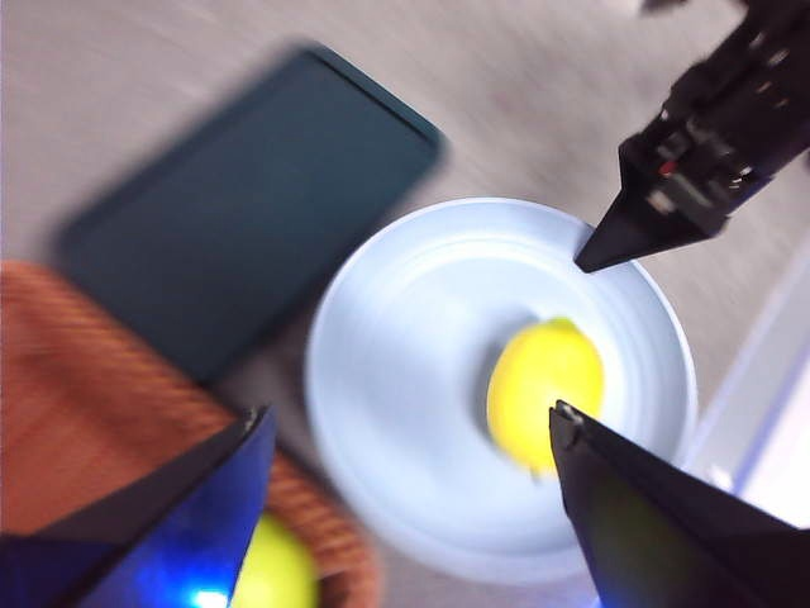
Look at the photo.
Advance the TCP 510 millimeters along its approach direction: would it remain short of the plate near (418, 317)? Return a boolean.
False
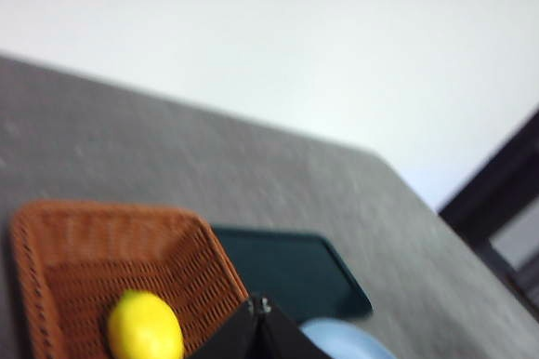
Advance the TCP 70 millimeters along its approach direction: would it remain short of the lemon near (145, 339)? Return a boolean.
True
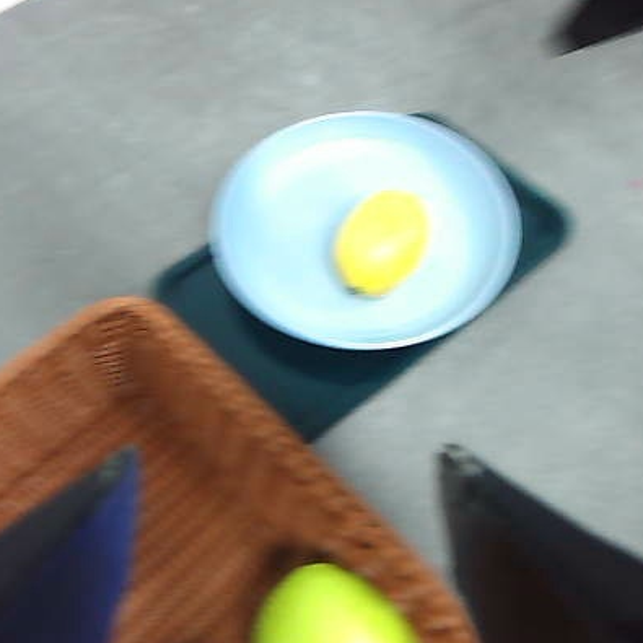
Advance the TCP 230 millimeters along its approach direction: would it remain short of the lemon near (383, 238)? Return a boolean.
True
